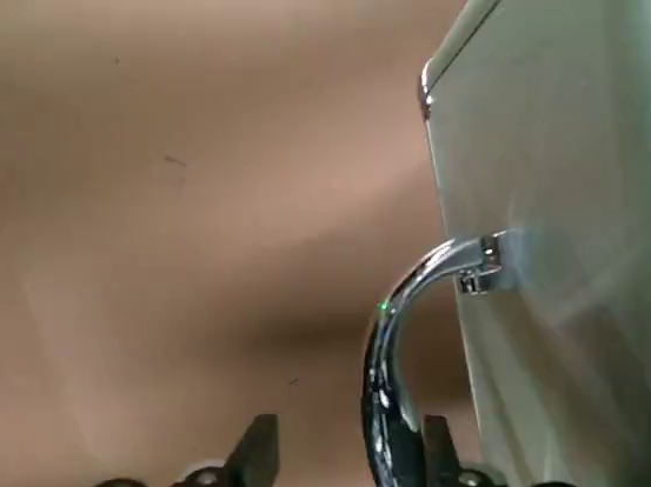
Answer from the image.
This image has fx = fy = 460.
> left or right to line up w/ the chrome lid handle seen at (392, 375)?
right
